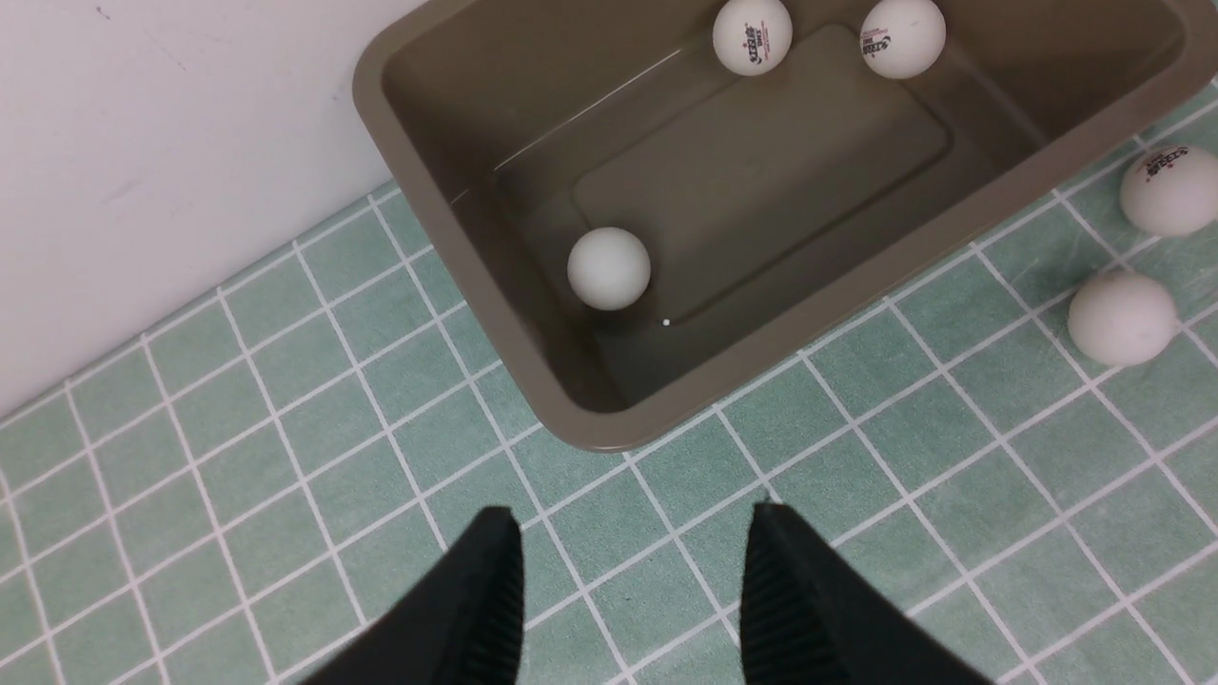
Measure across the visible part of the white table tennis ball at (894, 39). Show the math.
Actual size ≈ 4.1 cm
Opposite edges: (860, 39), (945, 39)
Size in the image = 945 − 860 = 85 px
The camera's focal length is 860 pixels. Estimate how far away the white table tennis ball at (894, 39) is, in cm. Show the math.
Depth = focal length × actual size ÷ size in the image = 860 × 4.1 ÷ 85 = 41.5 cm
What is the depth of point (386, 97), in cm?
37.9
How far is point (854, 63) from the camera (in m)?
0.458
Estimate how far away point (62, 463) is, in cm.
44.6
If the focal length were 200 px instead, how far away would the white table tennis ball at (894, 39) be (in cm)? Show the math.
Depth = focal length × actual size ÷ size in the image = 200 × 4.1 ÷ 85 = 9.6 cm
